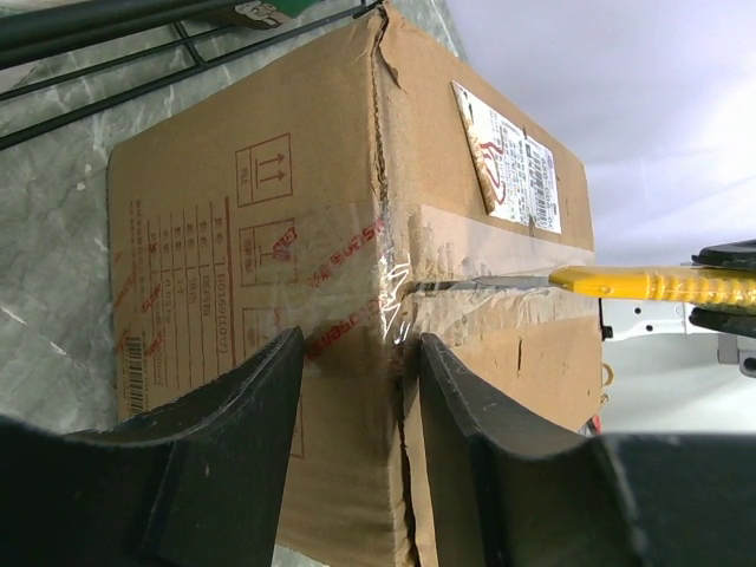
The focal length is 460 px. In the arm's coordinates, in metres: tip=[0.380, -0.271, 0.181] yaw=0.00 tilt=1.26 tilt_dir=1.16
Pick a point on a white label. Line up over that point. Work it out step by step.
White label: pixel (513, 164)
Where the gripper would land: (358, 341)
Offset right in the picture ≈ 0.088 m
Offset up in the picture ≈ 0.088 m
Picture right, in the arm's axes = (cos(yaw), sin(yaw)) = (cos(0.00), sin(0.00)) = (1.000, 0.000)
Picture up, in the arm's axes = (-sin(yaw), cos(yaw)) = (0.000, 1.000)
Move = offset right · picture right + offset up · picture up = 0.088 · (1.000, 0.000) + 0.088 · (0.000, 1.000) = (0.088, 0.088) m
Goal = tip + move = (0.380, -0.271) + (0.088, 0.088) = (0.468, -0.183) m
Distance to move = √(0.088² + 0.088²) = 0.124 m
Lined up before moving (within 0.02 m)? 0.124 ≥ 0.02, so no
